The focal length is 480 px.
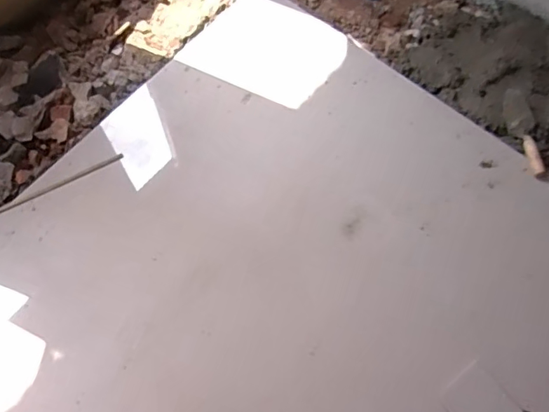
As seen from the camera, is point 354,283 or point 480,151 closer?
point 354,283

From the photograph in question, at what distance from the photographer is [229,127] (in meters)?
1.497

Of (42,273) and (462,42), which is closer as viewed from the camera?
(42,273)

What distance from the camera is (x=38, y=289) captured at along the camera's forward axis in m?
1.288

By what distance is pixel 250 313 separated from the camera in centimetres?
128.0

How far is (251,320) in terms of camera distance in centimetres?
127.3

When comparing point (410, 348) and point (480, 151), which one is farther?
point (480, 151)

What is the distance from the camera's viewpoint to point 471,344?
1.271 metres

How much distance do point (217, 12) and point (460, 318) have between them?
4.131 feet

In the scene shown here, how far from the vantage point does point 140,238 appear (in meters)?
1.344

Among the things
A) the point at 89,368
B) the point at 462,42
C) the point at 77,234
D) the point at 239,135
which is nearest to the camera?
the point at 89,368

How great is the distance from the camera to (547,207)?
4.769 feet

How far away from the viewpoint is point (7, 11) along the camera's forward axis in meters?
1.544

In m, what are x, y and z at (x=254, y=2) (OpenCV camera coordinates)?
(-0.073, -0.714, 1.677)

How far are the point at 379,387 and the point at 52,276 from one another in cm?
92.9

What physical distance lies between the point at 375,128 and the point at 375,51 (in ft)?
1.106

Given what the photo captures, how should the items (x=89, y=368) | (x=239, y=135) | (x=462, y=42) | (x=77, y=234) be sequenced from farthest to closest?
(x=462, y=42) > (x=239, y=135) > (x=77, y=234) > (x=89, y=368)

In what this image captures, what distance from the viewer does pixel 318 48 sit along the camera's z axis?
1590 mm

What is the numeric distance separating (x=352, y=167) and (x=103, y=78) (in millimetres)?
862

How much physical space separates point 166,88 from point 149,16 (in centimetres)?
32.4

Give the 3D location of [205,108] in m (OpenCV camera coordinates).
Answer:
(-0.221, -0.311, 1.510)

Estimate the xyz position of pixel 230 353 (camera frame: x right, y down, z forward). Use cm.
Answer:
(-11.6, 38.3, 123.3)

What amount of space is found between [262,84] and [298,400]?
952mm
